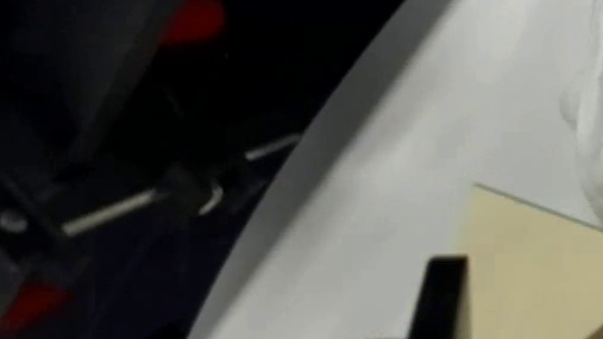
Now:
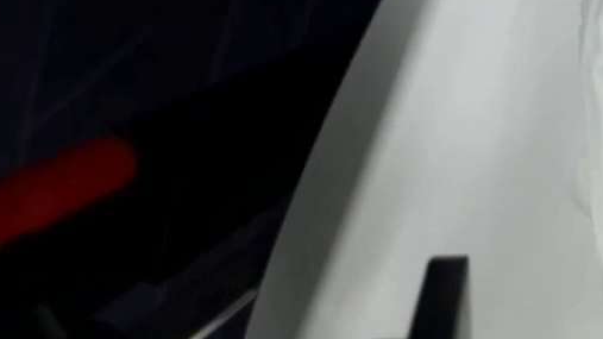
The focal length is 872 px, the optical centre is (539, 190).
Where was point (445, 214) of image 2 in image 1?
[469, 97]
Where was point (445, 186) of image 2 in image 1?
[468, 84]
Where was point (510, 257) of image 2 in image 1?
[502, 147]
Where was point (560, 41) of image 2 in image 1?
out of view
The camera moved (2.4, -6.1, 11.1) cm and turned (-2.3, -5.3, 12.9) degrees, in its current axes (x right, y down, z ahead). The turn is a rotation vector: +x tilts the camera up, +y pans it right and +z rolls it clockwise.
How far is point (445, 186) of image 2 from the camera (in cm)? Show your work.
Same point in image 1: (468, 84)
Lens distortion: small
With the camera's turn undone = (468, 84) rotated by (2.3, 5.3, -12.9) degrees = (522, 59)
Shift in y = 59 − 186 = -127 px
Pixels from centre = 59 − 190 = -131 px
Depth = (focal length × move down − pixels from centre × move ahead) ÷ shift = (872 × (-6.1) − (-131) × 11.1) ÷ (-127) = (-5319.2 − (-1454.1)) ÷ (-127) = -3865.1 ÷ (-127) = 30.4 cm
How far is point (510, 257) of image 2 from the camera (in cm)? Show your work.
Same point in image 1: (502, 147)
Lens distortion: small
With the camera's turn undone = (502, 147) rotated by (2.3, 5.3, -12.9) degrees = (569, 112)
Shift in y = 112 − 257 = -145 px
Pixels from centre = 112 − 190 = -78 px
Depth = (focal length × move down − pixels from centre × move ahead) ÷ shift = (872 × (-6.1) − (-78) × 11.1) ÷ (-145) = (-5319.2 − (-865.8)) ÷ (-145) = -4453.4 ÷ (-145) = 30.7 cm
